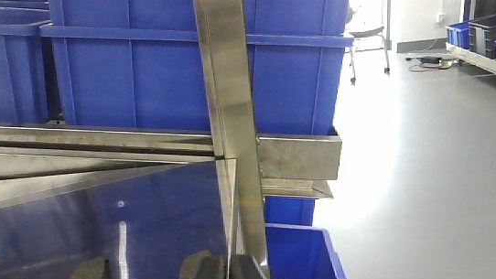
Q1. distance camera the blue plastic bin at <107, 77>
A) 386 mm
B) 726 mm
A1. B)

